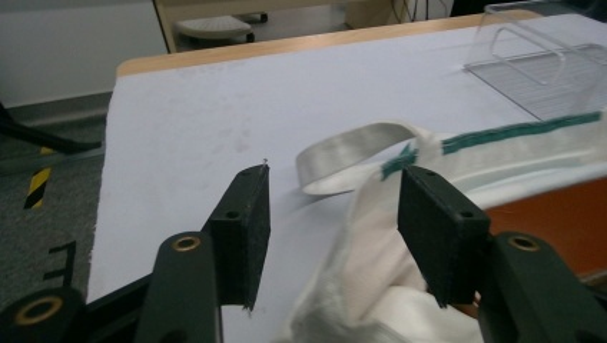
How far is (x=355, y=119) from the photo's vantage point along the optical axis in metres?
0.323

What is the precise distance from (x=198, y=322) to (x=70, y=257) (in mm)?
1058

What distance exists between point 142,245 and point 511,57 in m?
0.416

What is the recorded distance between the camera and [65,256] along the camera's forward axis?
0.866 metres

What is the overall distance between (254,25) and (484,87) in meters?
1.813

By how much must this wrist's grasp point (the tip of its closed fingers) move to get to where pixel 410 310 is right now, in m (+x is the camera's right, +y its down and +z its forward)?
(0.043, 0.063, 0.042)

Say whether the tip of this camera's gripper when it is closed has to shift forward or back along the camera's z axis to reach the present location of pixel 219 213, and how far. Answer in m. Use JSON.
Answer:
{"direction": "back", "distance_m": 0.039}

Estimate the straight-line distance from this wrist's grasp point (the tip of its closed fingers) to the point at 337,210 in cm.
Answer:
13.0

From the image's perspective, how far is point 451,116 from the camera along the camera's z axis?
33.1cm

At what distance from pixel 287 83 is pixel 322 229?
8.18 inches

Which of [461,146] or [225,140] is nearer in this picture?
[461,146]

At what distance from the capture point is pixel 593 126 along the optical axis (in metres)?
0.228

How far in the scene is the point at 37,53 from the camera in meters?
1.077

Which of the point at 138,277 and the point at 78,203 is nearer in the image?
the point at 138,277

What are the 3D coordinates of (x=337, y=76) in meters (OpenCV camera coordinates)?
(0.043, -0.117, 0.385)

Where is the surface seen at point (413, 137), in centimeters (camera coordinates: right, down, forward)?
(6.6, -2.0, 18.4)

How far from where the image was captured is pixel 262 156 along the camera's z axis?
11.05 inches

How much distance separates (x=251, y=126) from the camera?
311mm

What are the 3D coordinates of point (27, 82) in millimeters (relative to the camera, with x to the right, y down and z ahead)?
(-1002, -324, 1123)

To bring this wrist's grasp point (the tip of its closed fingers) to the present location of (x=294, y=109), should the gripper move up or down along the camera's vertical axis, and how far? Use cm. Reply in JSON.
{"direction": "up", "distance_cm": 7.3}

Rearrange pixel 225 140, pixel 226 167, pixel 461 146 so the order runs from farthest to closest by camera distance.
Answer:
pixel 225 140
pixel 226 167
pixel 461 146

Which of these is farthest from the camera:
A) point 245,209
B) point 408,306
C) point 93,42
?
point 93,42

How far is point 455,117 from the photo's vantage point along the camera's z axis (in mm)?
328

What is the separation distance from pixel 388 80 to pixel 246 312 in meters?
0.309

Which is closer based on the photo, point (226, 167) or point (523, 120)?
point (226, 167)

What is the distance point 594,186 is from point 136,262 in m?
0.301

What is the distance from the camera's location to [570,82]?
0.305 metres
